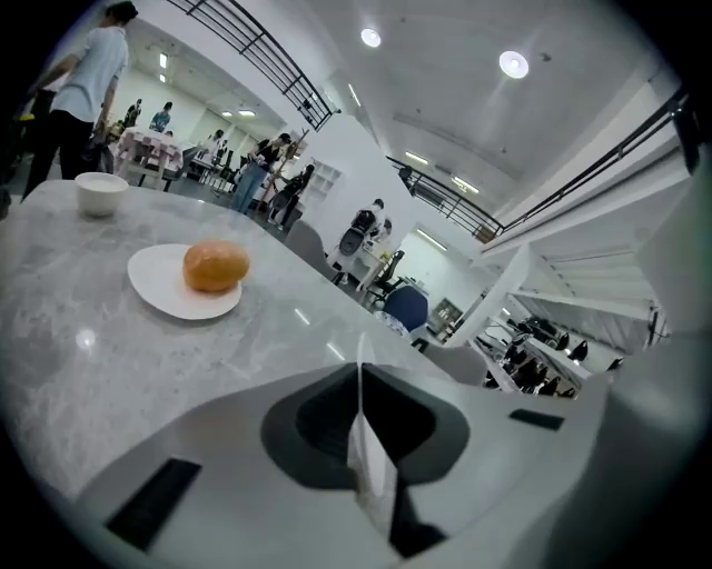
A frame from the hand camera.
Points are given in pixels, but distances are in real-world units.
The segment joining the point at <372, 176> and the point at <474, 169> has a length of 4.72m.
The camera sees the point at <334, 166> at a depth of 3.70m.
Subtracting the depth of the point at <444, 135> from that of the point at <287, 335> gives -4.28m.
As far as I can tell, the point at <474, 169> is 4.91m from the camera.
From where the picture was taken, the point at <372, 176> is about 3.51m away.
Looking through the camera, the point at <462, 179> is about 5.49m away.
